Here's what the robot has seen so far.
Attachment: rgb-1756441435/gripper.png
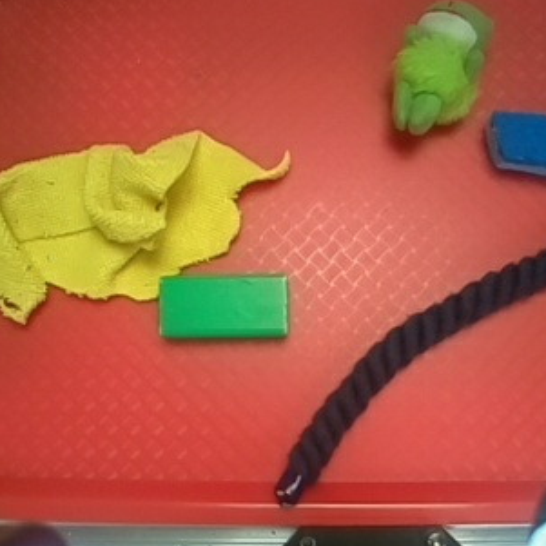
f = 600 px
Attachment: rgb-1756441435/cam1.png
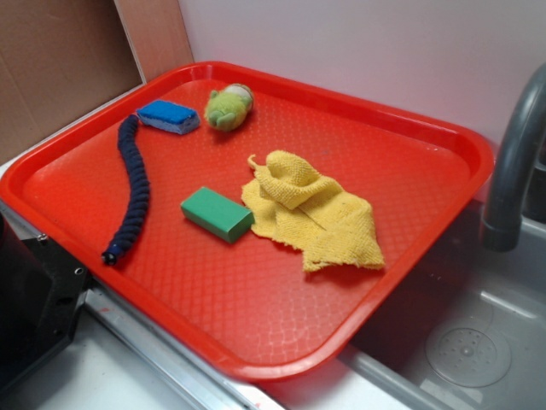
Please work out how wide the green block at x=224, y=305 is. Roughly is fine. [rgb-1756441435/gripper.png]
3 cm
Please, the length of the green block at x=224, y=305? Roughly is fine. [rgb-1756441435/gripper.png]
6 cm
